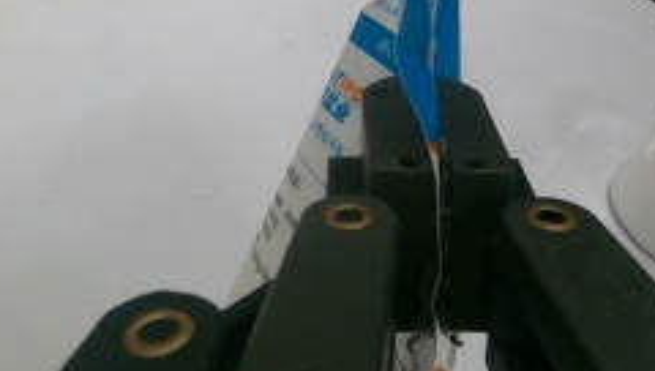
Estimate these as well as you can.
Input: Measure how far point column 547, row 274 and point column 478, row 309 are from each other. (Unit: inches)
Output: 1.0in
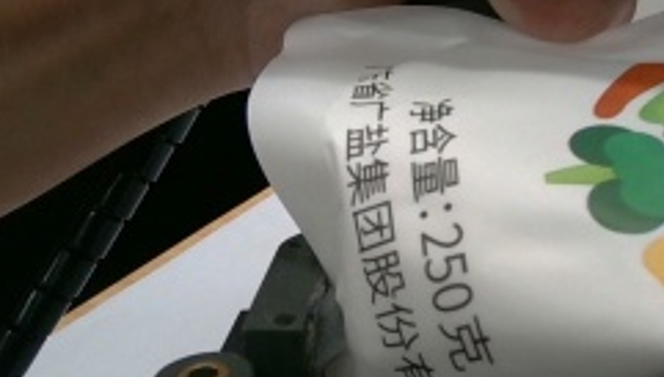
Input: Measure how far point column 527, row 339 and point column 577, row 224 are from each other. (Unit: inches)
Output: 0.6in
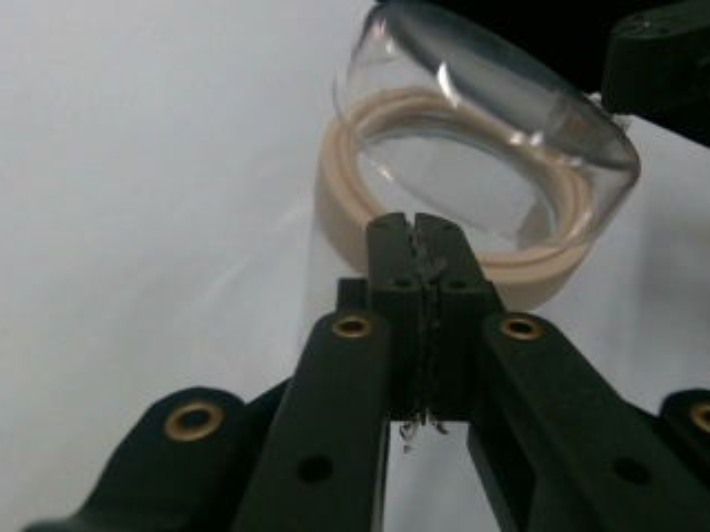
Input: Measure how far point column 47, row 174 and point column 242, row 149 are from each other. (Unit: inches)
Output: 3.7in
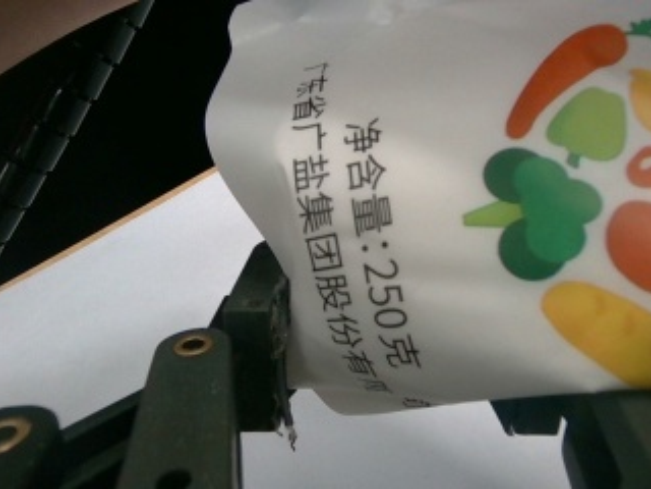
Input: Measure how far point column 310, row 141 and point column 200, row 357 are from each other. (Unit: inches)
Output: 1.5in
